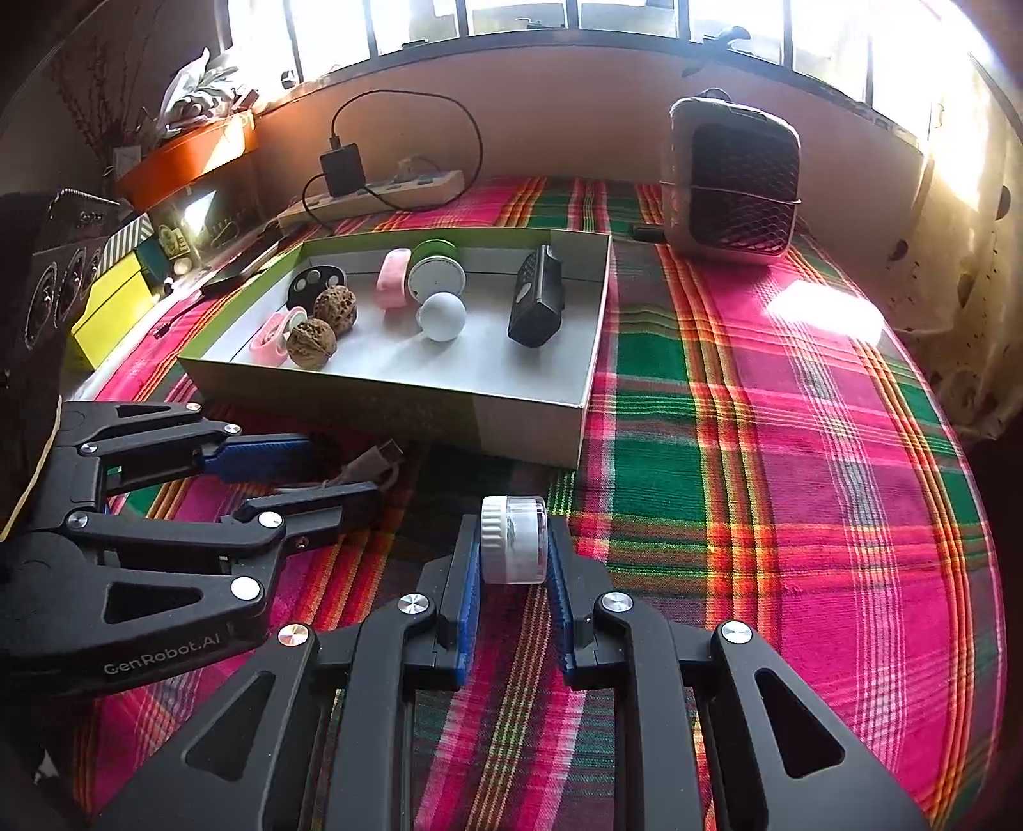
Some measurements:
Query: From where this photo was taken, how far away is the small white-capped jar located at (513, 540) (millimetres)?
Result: 104 millimetres
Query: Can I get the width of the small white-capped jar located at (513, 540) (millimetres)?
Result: 18 millimetres
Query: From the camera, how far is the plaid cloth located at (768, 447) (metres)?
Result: 0.148 metres
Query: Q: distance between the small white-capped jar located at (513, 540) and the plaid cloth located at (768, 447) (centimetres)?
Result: 12.4 centimetres
